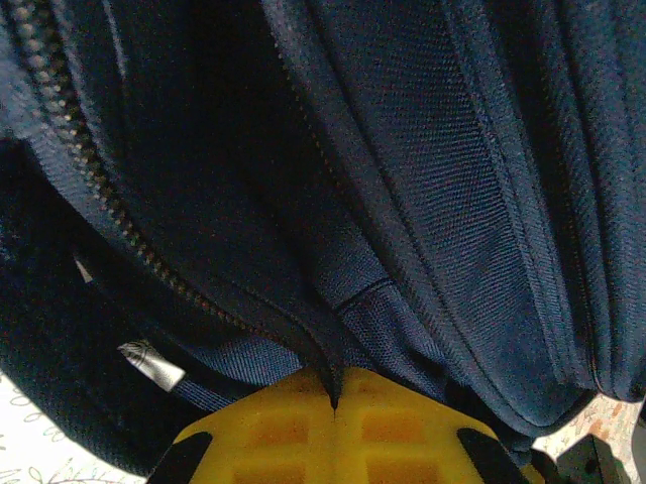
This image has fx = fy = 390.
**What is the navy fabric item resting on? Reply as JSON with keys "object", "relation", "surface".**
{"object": "navy fabric item", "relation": "on", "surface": "white patterned surface"}

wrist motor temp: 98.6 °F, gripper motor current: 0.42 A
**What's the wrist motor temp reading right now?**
98.6 °F

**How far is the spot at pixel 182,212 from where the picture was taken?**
2.8 inches

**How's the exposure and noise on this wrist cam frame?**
It's dim and grainy, with the dark fabric losing detail in the shadows.

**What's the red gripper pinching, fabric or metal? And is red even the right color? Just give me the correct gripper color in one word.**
Yellow

